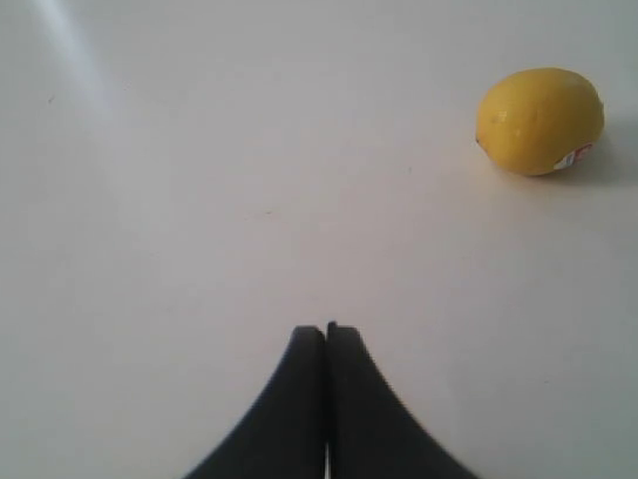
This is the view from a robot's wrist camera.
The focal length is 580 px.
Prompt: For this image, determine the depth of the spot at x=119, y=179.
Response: I'd say 36.5 centimeters.

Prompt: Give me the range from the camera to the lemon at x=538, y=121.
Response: Depth: 28.0 centimeters.

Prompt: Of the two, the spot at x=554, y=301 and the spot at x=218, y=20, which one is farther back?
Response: The farther one is the spot at x=218, y=20.

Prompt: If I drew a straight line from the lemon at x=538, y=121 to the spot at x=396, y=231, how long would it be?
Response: Close to 8.8 centimeters.

